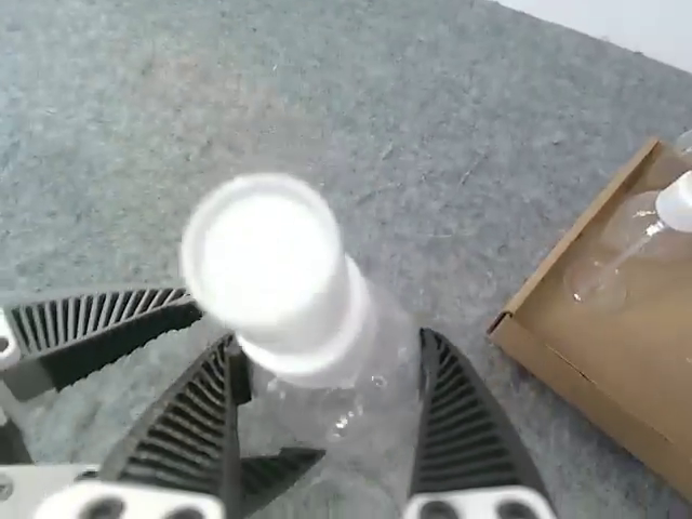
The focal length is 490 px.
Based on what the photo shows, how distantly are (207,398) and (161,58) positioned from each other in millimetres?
447

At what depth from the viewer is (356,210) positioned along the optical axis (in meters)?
0.386

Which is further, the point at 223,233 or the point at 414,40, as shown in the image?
the point at 414,40

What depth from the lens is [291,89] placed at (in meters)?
0.442

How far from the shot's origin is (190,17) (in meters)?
0.485

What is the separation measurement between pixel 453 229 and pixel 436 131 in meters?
0.095

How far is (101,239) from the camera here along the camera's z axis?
1.249 ft

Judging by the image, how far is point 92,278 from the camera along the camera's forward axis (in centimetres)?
36.8

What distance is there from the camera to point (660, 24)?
1.409 feet

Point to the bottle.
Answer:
(313, 358)

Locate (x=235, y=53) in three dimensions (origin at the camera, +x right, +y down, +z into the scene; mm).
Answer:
(-113, -196, 463)

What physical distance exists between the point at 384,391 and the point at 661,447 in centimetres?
23.3

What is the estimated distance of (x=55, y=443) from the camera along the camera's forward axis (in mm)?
311

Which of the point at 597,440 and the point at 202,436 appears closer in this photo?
the point at 202,436

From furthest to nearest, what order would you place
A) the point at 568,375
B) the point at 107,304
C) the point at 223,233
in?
1. the point at 568,375
2. the point at 107,304
3. the point at 223,233

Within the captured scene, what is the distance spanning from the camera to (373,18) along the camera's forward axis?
473 mm

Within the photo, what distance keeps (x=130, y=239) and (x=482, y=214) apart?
0.275 meters

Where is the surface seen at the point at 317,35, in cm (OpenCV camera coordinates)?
(-3.6, -21.6, 46.9)
